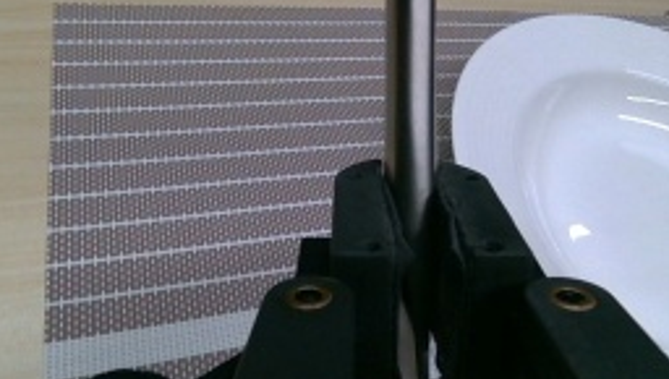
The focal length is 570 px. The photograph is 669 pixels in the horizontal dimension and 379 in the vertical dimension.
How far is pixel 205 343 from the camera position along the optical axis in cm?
17.3

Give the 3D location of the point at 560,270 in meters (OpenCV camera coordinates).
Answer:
(0.079, 0.028, 0.196)

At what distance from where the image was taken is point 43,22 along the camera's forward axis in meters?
0.237

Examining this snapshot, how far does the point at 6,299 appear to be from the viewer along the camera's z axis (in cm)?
16.9

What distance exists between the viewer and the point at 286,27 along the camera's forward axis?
0.267 metres

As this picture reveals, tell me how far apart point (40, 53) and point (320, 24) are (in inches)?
4.76

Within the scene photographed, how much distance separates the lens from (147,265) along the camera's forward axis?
184 mm

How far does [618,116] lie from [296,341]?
0.805ft

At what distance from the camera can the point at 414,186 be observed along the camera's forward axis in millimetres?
92

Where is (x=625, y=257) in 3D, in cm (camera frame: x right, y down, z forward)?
(11.5, 2.7, 21.8)

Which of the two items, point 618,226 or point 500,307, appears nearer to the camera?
point 500,307

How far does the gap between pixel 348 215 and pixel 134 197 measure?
0.131m

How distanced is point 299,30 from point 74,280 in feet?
0.498

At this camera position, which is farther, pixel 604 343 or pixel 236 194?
pixel 236 194

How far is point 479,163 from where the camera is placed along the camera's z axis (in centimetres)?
19.5

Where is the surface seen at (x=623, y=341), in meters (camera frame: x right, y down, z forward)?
(0.032, 0.017, 0.062)

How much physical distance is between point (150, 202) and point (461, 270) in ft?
0.470

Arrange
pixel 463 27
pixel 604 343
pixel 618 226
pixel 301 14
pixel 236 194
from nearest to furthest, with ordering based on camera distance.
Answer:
pixel 604 343, pixel 236 194, pixel 618 226, pixel 301 14, pixel 463 27

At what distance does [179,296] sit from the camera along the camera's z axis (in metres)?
0.180

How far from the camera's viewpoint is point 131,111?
0.219m

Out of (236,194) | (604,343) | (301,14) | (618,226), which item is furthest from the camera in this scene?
(301,14)

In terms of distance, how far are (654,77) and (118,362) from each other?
256 mm

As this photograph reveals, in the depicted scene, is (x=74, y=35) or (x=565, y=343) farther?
(x=74, y=35)
